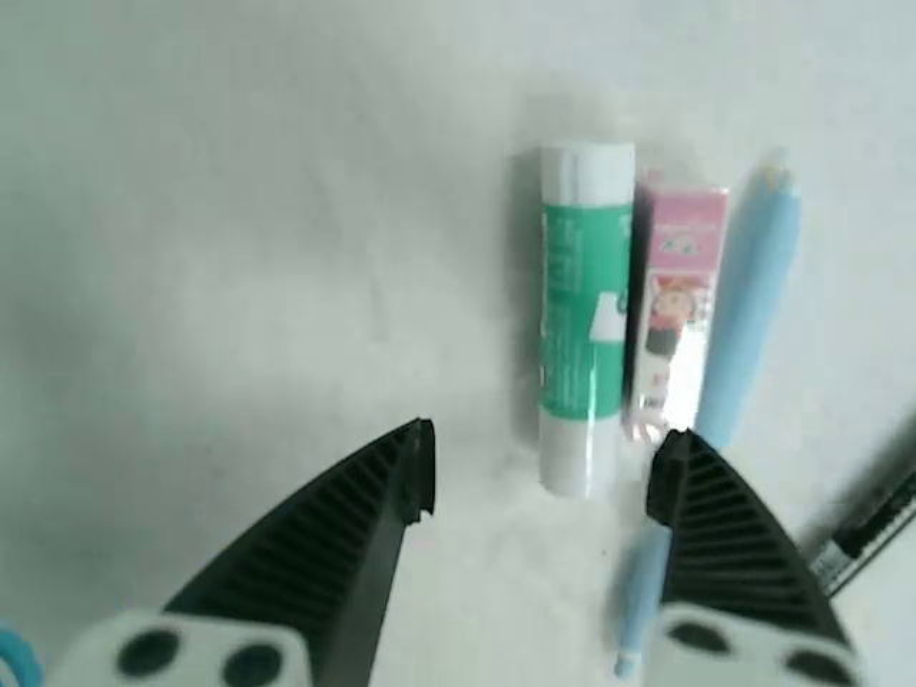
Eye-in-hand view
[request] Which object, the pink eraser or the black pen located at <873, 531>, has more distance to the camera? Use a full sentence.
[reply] In terms of distance to the camera, between the pink eraser and the black pen located at <873, 531> the larger belongs to the black pen.
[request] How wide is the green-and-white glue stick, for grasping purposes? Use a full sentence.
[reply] Edge to edge, the green-and-white glue stick spans 2.0cm.
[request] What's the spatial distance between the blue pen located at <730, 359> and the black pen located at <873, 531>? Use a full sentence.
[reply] distance from the blue pen located at <730, 359> to the black pen located at <873, 531> is roughly 6.7cm
